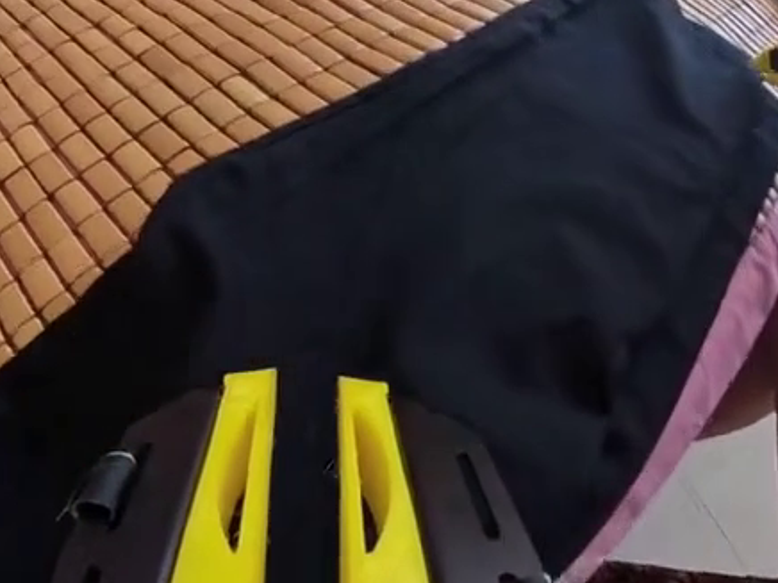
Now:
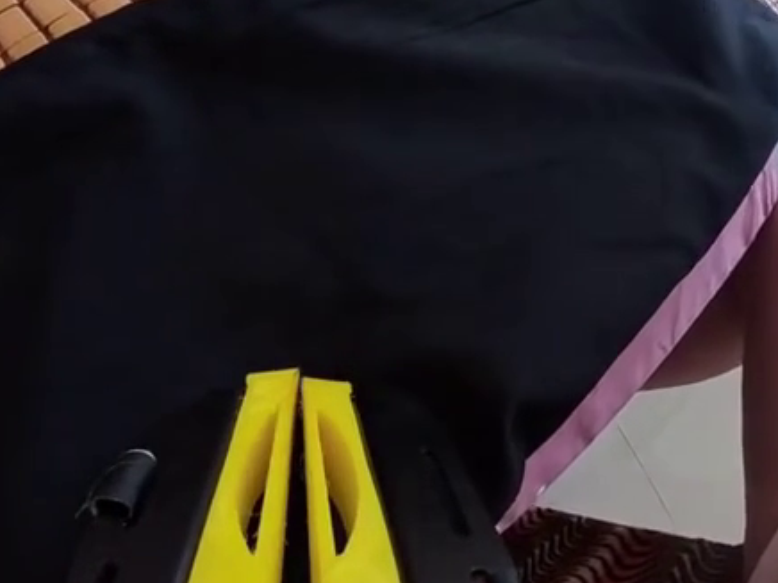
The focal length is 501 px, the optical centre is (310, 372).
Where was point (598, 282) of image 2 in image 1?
[633, 395]
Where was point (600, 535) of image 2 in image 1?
[663, 581]
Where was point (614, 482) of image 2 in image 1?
[681, 531]
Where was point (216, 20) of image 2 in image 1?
[315, 212]
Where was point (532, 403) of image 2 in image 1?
[588, 500]
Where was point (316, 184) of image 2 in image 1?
[413, 352]
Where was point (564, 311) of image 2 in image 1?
[608, 423]
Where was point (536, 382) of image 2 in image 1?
[590, 483]
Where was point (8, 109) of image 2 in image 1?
[159, 303]
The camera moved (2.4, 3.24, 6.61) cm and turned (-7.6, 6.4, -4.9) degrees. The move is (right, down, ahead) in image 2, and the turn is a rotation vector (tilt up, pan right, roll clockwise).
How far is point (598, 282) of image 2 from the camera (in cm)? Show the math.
In image 1: (633, 395)
Lens distortion: too large to triangulate
Estimated depth ≈ 19.6 cm
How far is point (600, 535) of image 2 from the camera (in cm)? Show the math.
In image 1: (663, 581)
Lens distortion: too large to triangulate
Estimated depth ≈ 40.0 cm
